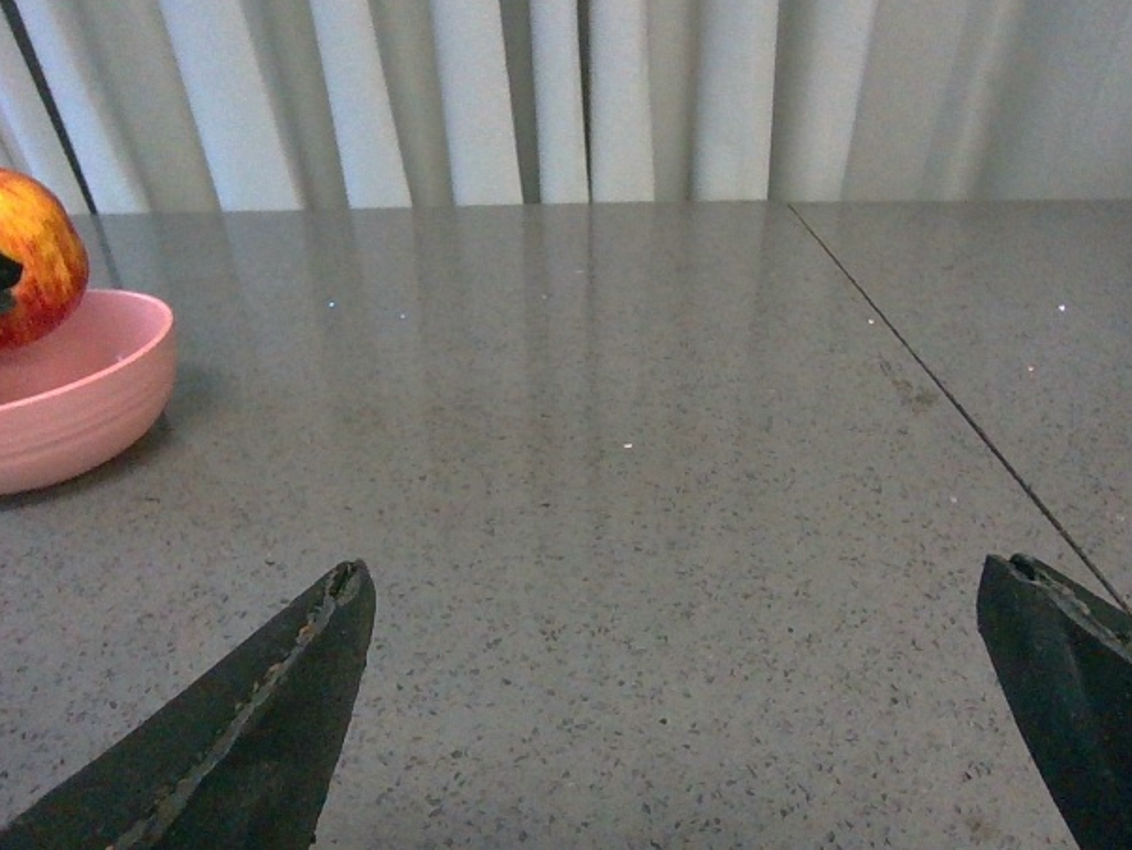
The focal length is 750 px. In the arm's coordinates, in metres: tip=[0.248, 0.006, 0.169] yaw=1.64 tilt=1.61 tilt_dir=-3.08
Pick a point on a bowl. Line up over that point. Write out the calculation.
Bowl: at (76, 409)
Going straight down, the gripper lands: below the image
Gap right in the image: about -0.214 m
Gap up in the image: about 0.179 m
Image right, in the arm's axes = (cos(yaw), sin(yaw)) = (cos(1.64), sin(1.64)) = (-0.069, 0.998)
Image up, in the arm's axes = (-sin(yaw), cos(yaw)) = (-0.998, -0.069)
Move = gap right * image right + gap up * image up = -0.214 * (-0.069, 0.998) + 0.179 * (-0.998, -0.069) = (-0.164, -0.226) m
New position = tip + move = (0.248, 0.006) + (-0.164, -0.226) = (0.084, -0.220) m
Distance to move = sqrt((-0.164)^2 + (-0.226)^2) = 0.279 m
Lined up before moving (within 0.02 m)? 0.279 >= 0.02, so no
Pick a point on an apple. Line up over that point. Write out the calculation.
Apple: at (32, 258)
Going straight down, the gripper lands: below the image
Gap right in the image: about -0.248 m
Gap up in the image: about 0.231 m
Image right, in the arm's axes = (cos(yaw), sin(yaw)) = (cos(1.64), sin(1.64)) = (-0.069, 0.998)
Image up, in the arm's axes = (-sin(yaw), cos(yaw)) = (-0.998, -0.069)
Move = gap right * image right + gap up * image up = -0.248 * (-0.069, 0.998) + 0.231 * (-0.998, -0.069) = (-0.213, -0.263) m
New position = tip + move = (0.248, 0.006) + (-0.213, -0.263) = (0.035, -0.257) m
Distance to move = sqrt((-0.213)^2 + (-0.263)^2) = 0.338 m
Lined up before moving (within 0.02 m)? 0.338 >= 0.02, so no
